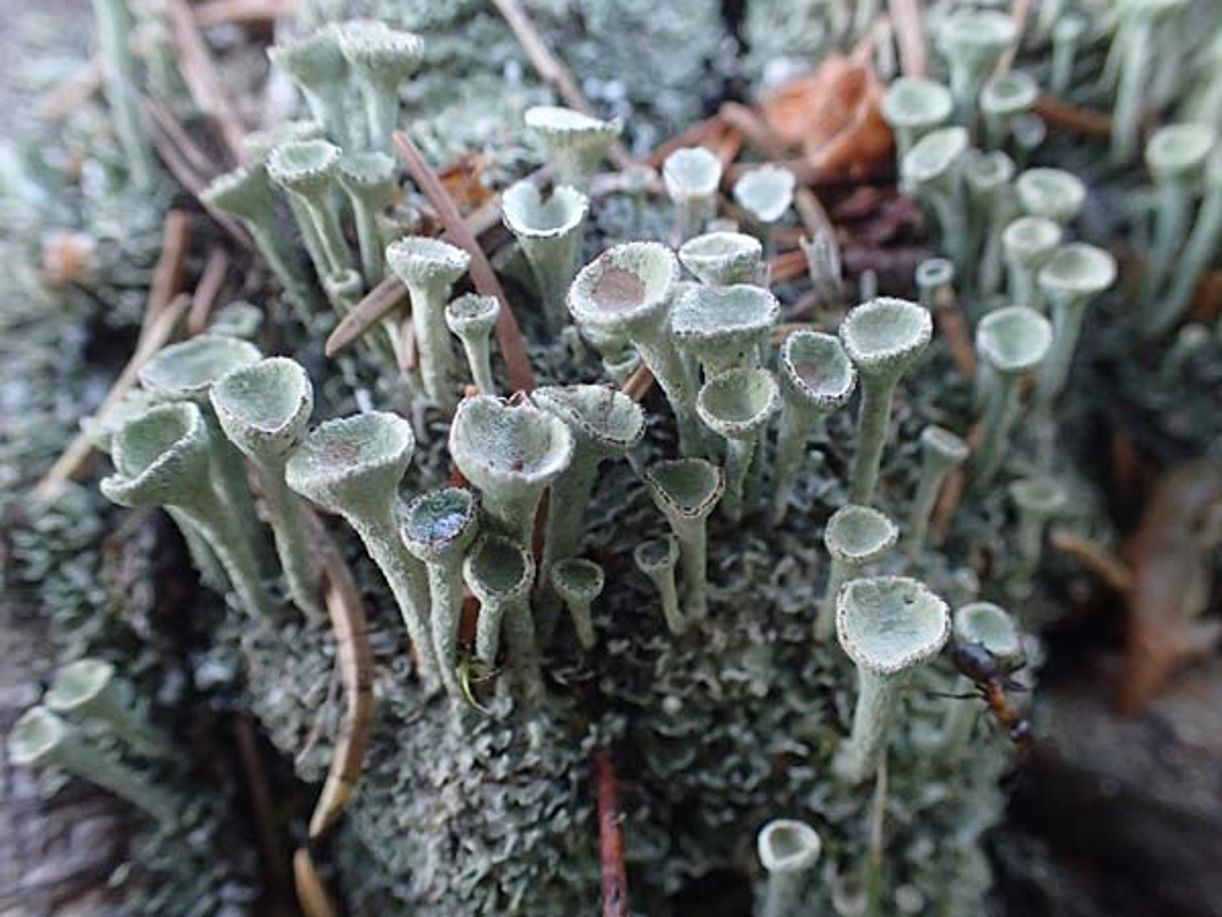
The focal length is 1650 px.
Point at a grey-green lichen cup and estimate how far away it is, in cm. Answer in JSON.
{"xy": [369, 506], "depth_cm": 8.0}
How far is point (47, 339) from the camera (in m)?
0.109
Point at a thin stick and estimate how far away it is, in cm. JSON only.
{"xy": [477, 261], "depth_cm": 9.4}
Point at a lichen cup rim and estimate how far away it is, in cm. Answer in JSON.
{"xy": [508, 441], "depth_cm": 8.0}
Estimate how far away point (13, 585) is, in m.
0.103
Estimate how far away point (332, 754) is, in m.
0.094
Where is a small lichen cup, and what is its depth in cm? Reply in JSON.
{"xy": [882, 659], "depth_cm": 8.2}
